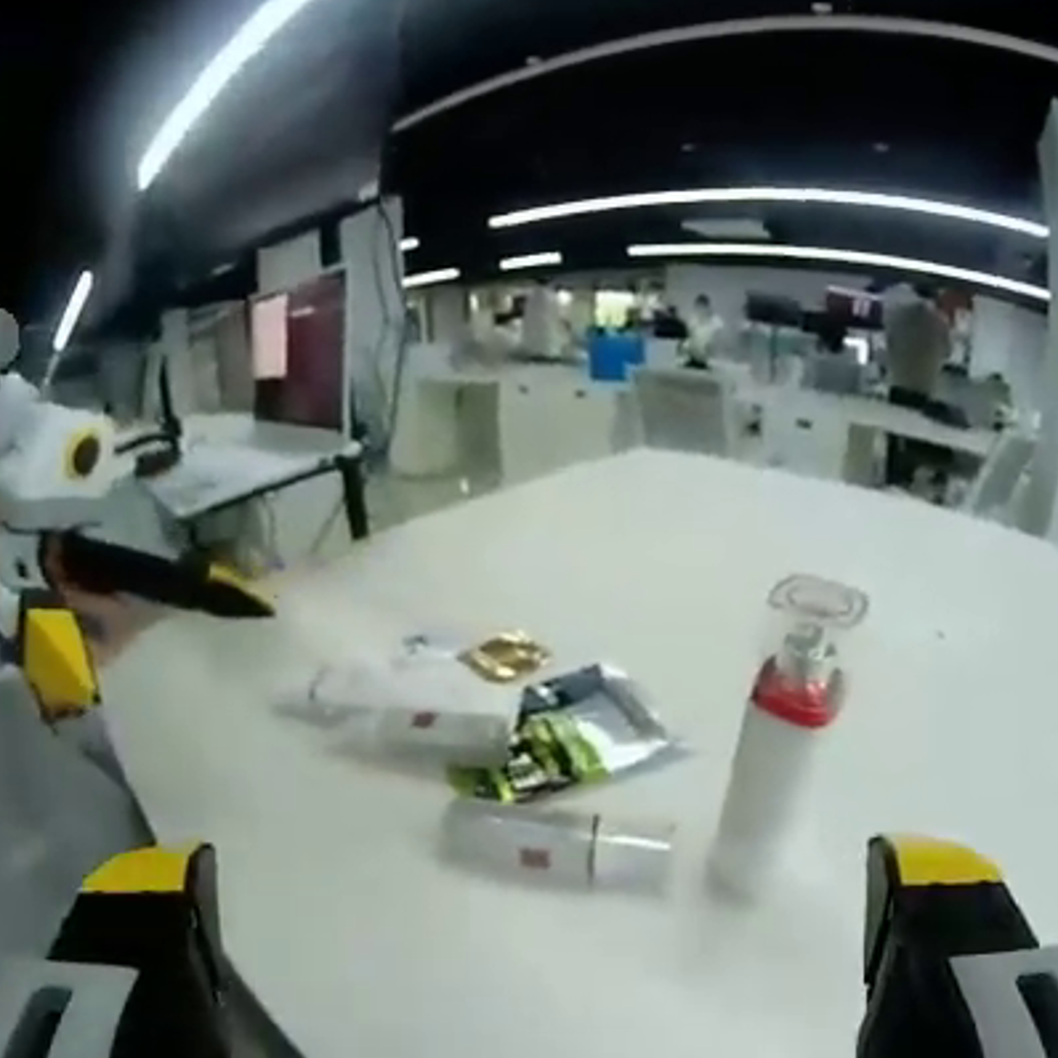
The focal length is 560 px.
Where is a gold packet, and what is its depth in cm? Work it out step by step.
Position in the image: (506, 657)
Edge pixels: (474, 670), (541, 643)
Span in pixels = sqrt((541 - 474)^2 + (670 - 643)^2) = 72 px
Real span ≈ 6.5 cm
Depth = focal length * real span / span in pixels = 560 * 6.5 / 72 = 50.6 cm
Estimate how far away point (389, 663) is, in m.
0.482
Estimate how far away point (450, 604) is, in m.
0.580
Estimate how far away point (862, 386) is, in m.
3.436
